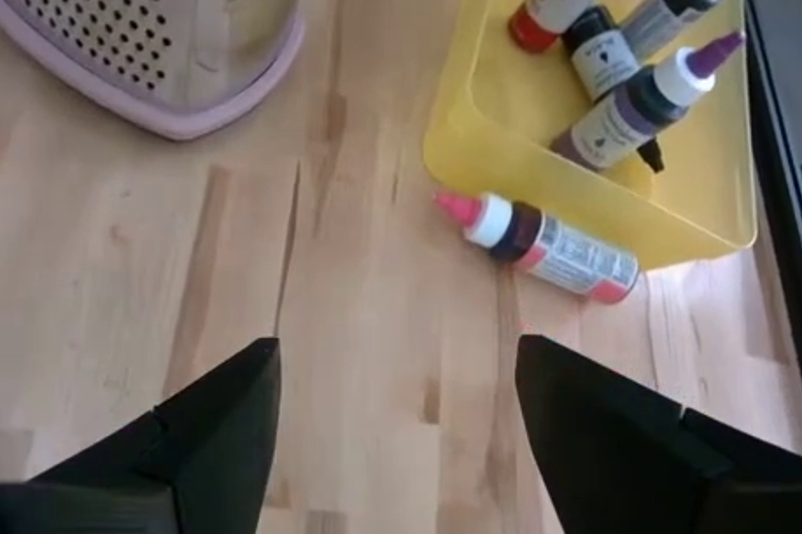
Q: Does the grater lie closer than 8.3 cm to the tips of the claw? Return a boolean.
A: False
